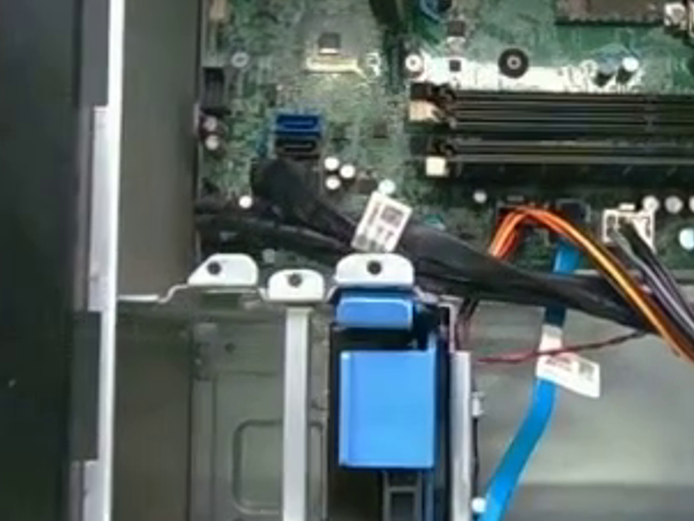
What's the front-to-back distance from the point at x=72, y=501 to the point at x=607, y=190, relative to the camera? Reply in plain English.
Roughly 14.1 centimetres farther from the camera.
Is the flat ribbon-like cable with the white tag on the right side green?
No, it's blue.
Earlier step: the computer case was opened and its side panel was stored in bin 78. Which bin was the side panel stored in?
The side panel was stored in bin 78.
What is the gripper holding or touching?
No gripper can be seen in the photo, and nothing is visibly being held.
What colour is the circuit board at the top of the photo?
Green.
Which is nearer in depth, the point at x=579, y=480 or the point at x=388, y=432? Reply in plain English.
The point at x=388, y=432 is nearer.
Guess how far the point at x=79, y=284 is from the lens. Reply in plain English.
Roughly 20.2 centimetres from the viewpoint.
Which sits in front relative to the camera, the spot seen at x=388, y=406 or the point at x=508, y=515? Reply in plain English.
The spot seen at x=388, y=406 is in front.
